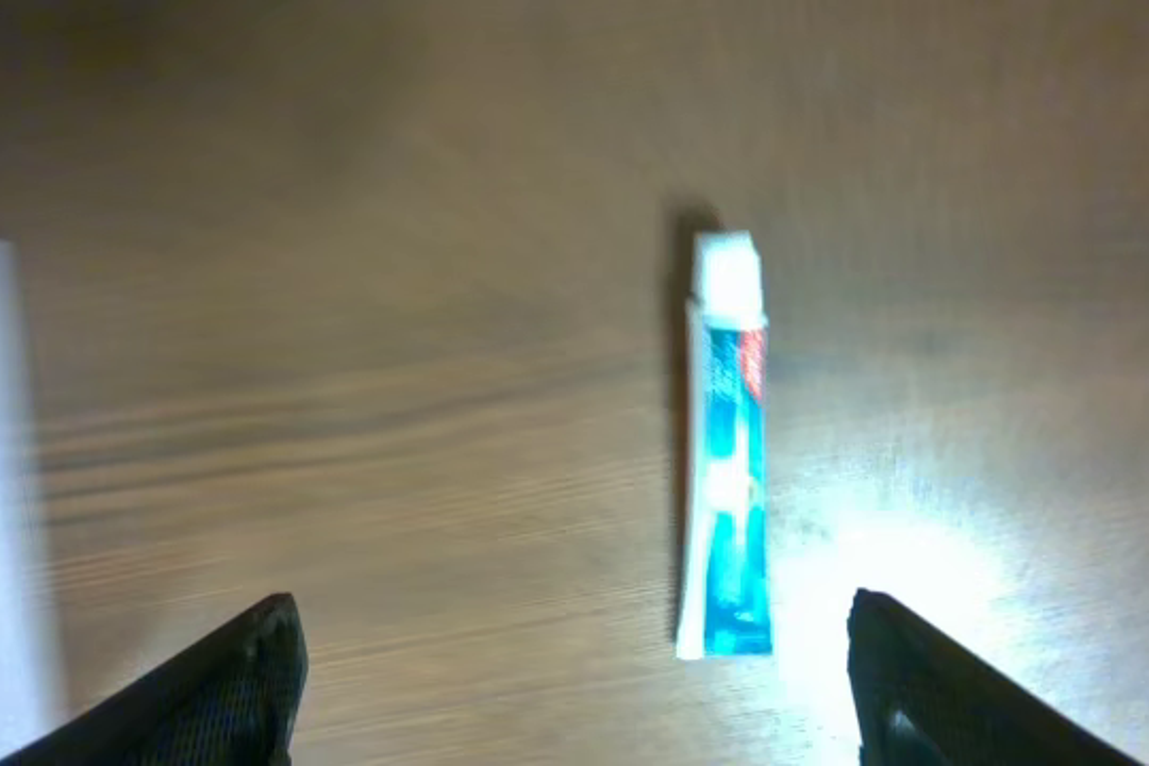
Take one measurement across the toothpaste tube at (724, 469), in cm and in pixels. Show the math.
Actual size: about 14.1 cm
Opposite edges: (724, 232), (724, 654)
Size in pixels = 654 - 232 = 422 px
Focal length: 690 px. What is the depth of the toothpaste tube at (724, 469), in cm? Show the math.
Depth = focal length * actual size / size in pixels = 690 * 14.1 / 422 = 23.1 cm
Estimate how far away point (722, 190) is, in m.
0.22
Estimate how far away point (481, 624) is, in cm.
24.7
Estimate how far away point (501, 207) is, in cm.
21.7
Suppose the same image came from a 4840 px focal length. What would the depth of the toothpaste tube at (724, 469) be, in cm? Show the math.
Depth = focal length * actual size / size in pixels = 4840 * 14.1 / 422 = 161.7 cm
